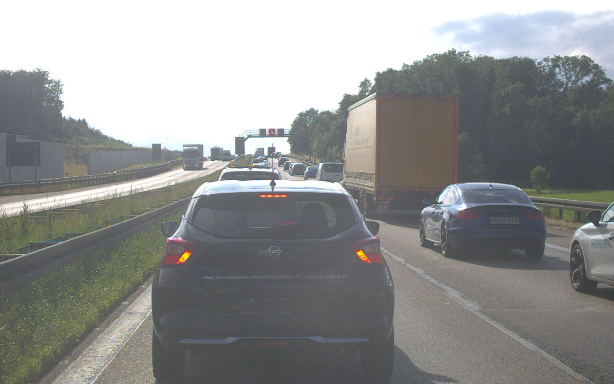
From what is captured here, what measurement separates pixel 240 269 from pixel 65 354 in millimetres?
2410

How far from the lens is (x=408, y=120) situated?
33.6m

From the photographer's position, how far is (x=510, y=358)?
9.16 meters

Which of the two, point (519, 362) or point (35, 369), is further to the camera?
point (519, 362)

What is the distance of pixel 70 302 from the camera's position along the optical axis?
36.9 ft

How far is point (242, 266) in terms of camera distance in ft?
24.4

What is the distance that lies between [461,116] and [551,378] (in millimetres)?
25802

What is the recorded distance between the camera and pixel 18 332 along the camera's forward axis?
9007mm

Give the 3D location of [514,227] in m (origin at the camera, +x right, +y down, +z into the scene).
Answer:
(3.69, 0.68, 19.27)

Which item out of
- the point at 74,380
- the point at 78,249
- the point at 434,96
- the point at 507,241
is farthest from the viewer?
the point at 434,96

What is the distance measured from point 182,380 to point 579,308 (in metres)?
6.53

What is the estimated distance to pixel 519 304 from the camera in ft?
42.7

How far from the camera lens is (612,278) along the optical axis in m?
13.3

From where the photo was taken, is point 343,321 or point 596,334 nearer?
point 343,321

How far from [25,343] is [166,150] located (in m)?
2.16

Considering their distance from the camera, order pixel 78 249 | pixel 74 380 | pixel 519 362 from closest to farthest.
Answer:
pixel 74 380 → pixel 519 362 → pixel 78 249

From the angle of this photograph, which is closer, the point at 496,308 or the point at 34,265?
the point at 34,265

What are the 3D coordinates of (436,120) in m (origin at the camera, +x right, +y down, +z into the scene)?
(4.04, -2.07, 33.63)

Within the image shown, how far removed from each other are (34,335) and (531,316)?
18.2ft

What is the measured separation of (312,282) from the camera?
24.8 feet

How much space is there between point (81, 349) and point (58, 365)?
3.23 ft

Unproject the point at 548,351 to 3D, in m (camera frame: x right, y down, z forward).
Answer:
(2.14, 1.42, 9.60)

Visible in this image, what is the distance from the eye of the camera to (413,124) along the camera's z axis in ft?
110
